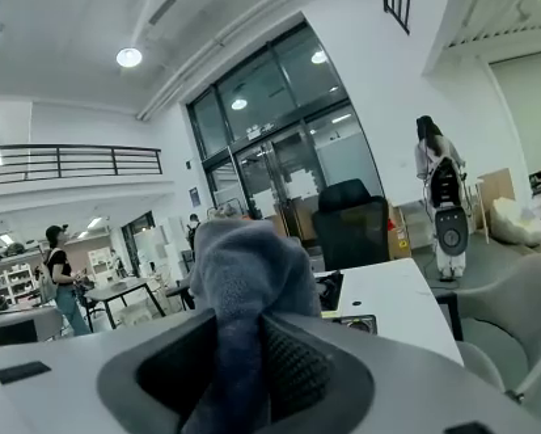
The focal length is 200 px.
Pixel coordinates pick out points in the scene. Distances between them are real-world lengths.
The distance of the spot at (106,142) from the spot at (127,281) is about 3.69 m.
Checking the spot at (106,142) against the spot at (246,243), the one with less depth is the spot at (246,243).
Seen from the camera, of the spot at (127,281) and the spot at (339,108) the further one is the spot at (339,108).
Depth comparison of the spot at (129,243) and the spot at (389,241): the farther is the spot at (129,243).
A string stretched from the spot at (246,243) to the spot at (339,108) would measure 3.92 m.
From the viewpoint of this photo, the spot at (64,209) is 2.74 m away.
